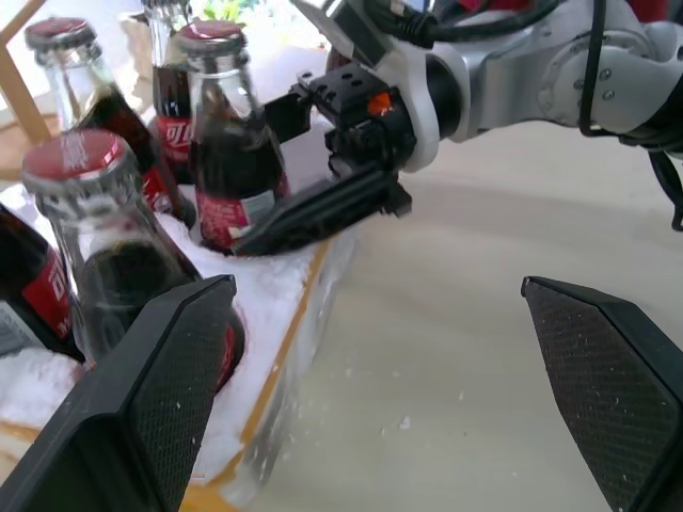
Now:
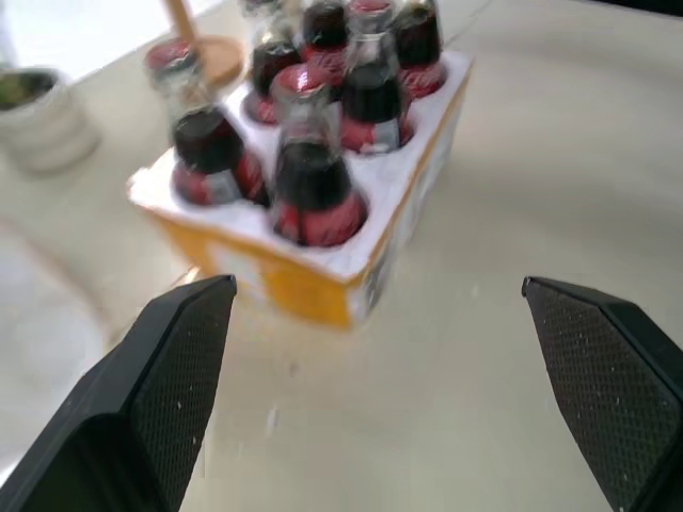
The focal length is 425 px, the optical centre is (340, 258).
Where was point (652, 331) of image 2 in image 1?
on the gripper
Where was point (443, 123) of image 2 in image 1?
hidden
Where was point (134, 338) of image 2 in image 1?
on the gripper
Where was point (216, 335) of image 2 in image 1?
on the gripper
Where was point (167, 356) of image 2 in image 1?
on the gripper
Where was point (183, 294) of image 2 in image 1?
on the gripper
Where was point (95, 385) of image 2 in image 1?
on the gripper
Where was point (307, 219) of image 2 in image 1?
hidden
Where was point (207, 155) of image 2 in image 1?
out of view
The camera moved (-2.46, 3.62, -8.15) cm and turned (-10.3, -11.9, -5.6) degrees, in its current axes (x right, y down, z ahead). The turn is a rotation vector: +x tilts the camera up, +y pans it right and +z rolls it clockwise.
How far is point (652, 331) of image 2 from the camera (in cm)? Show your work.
Same point in image 1: it moves with the camera, so can't triangulate
Depth: about 6.9 cm
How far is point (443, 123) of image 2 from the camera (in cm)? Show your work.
Same point in image 1: hidden, so can't triangulate
Depth: about 30.7 cm
